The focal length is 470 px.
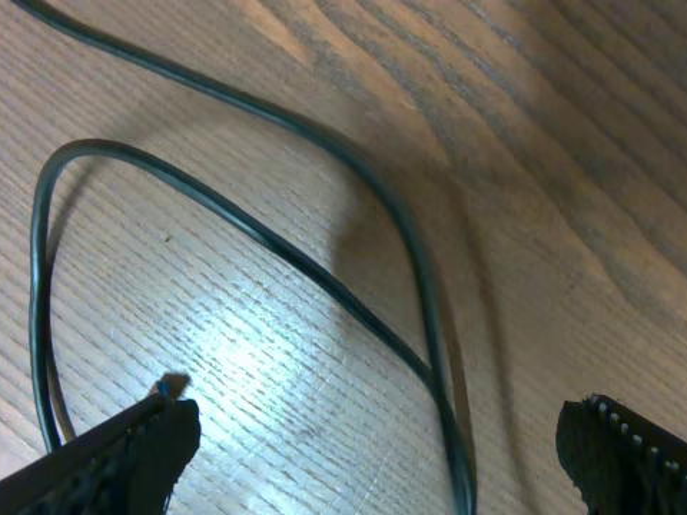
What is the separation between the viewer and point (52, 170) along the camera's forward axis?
0.17 m

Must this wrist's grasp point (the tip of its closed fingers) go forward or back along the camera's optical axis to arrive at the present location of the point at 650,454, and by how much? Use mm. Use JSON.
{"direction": "back", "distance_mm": 26}

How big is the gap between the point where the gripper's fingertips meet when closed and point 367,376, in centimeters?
7.6

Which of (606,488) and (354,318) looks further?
(354,318)

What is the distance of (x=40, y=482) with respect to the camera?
64mm

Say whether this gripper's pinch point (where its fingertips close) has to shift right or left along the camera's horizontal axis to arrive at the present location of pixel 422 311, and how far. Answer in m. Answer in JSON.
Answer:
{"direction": "right", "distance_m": 0.022}

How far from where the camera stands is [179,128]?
169mm

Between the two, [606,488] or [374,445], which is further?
[374,445]

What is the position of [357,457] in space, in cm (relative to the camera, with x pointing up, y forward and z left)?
(-7.5, 17.4, -0.5)

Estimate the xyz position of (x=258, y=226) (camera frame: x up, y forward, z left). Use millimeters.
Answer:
(11, 169, 30)

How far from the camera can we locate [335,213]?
166 mm

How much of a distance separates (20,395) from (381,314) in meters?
0.14

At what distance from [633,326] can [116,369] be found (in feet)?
0.62

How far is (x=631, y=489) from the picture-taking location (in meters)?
0.07

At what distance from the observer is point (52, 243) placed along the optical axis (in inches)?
6.99

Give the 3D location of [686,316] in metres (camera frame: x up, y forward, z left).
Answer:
(-0.021, 0.157, -0.123)

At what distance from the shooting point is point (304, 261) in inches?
6.64

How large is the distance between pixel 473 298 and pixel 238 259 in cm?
8.6

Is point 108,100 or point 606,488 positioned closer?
point 606,488

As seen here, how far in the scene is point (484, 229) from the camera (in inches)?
6.35

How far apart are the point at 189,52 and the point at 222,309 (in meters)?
0.09

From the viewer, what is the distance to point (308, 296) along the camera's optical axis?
17.0 cm

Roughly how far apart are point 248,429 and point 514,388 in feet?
0.33

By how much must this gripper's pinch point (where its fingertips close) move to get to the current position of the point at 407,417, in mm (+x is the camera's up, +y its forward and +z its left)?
(-25, 75, -17)

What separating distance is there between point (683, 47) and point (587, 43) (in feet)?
0.11
